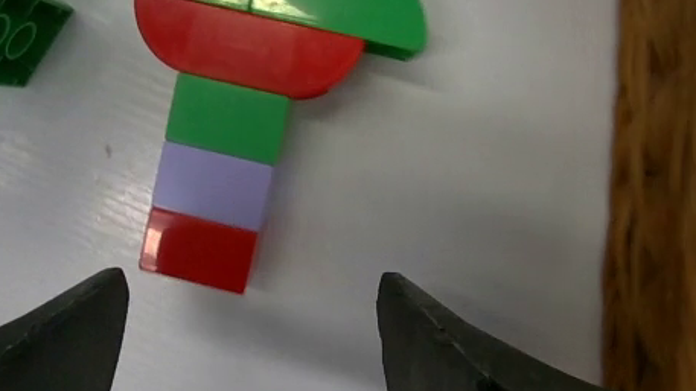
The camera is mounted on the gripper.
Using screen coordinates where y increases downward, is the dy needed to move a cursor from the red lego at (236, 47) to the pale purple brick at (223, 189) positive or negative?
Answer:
Positive
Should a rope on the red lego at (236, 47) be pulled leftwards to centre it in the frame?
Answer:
No
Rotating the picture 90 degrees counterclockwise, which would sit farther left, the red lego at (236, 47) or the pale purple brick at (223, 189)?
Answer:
The red lego
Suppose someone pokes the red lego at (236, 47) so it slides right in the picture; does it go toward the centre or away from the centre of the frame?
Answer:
Toward the centre
